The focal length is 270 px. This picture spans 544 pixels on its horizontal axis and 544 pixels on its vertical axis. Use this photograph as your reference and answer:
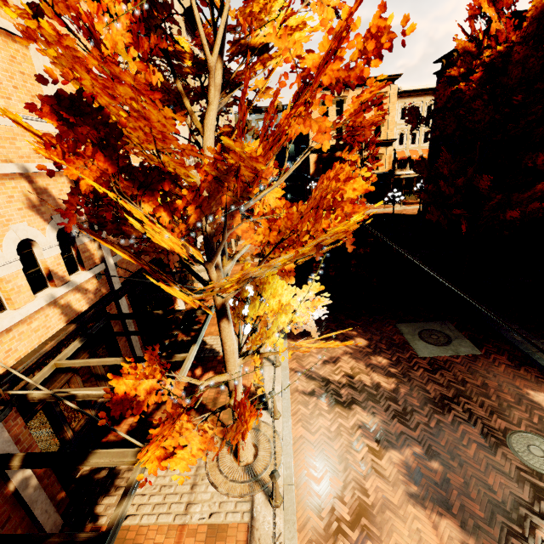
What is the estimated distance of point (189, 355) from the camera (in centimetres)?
548

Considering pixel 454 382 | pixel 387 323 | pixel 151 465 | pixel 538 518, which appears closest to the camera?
pixel 151 465

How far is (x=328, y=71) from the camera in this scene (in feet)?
8.29

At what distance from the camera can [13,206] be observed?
5070 mm

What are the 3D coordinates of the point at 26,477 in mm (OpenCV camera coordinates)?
(-4339, 3632, 4812)

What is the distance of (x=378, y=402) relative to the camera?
7.66 m

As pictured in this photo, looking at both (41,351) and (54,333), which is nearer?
(41,351)

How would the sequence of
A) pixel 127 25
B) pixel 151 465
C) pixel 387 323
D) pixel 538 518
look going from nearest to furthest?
pixel 127 25 < pixel 151 465 < pixel 538 518 < pixel 387 323

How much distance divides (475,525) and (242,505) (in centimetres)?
437

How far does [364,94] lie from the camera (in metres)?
3.97

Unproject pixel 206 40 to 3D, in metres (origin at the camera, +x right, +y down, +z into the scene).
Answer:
(-0.83, -2.94, 3.45)

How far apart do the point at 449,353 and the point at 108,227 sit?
1051cm

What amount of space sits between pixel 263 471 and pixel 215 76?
7.59 m

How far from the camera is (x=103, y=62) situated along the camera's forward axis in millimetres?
1844

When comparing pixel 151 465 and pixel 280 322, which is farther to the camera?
pixel 280 322

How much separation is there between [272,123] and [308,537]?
690cm

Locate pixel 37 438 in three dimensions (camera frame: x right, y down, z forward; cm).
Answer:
(-477, 338, 554)

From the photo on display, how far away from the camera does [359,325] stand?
11180 mm

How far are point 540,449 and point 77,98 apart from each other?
33.1 ft

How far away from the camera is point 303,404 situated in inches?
308

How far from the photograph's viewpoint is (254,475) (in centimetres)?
599

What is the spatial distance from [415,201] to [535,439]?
36.1 m

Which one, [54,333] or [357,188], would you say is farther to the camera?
[54,333]
